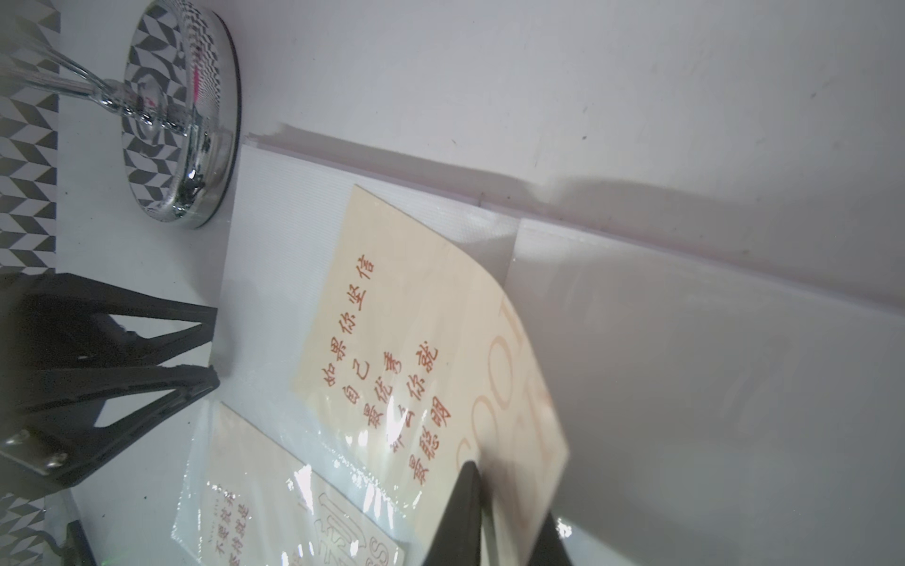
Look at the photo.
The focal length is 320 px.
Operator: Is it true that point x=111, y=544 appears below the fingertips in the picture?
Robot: yes
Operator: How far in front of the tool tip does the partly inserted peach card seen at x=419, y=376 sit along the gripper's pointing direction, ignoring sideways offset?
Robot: around 3.7 cm
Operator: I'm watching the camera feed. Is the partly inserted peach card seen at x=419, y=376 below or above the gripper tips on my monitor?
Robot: above
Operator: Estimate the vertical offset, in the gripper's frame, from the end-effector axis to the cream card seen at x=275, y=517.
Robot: 9.3 cm down
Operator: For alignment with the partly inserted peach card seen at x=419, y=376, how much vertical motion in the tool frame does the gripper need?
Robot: 0.3 cm up
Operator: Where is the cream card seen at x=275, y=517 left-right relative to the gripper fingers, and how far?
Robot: 10.8 cm to the left
